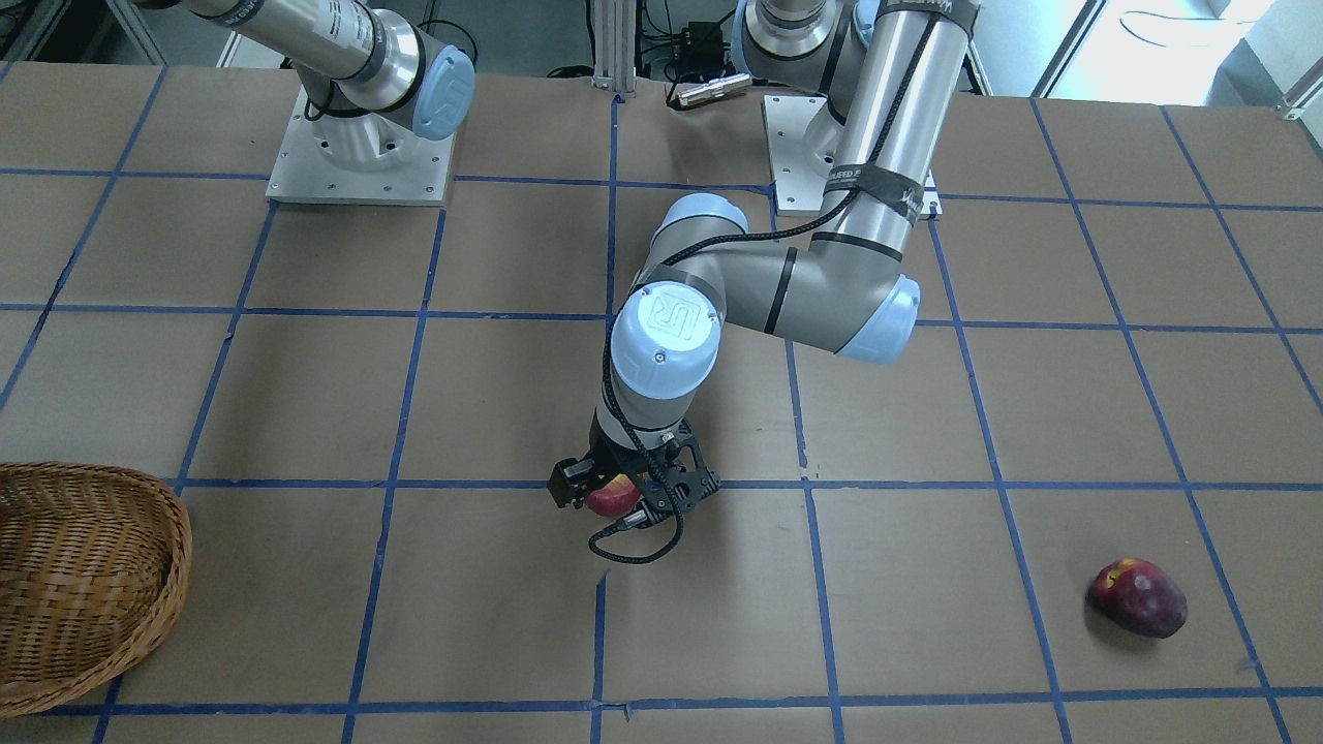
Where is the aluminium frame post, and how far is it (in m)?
(614, 23), 1.092 m
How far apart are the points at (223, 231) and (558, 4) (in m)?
1.71
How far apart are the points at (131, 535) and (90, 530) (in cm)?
4.6
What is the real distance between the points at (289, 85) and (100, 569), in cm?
78.2
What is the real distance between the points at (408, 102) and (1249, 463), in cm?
112.8
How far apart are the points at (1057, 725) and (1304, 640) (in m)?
0.32
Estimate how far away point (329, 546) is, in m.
0.80
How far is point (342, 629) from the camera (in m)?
0.76
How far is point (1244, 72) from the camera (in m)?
2.49
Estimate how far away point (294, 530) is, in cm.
80.7
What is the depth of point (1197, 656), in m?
0.78
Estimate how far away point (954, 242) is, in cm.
106.5
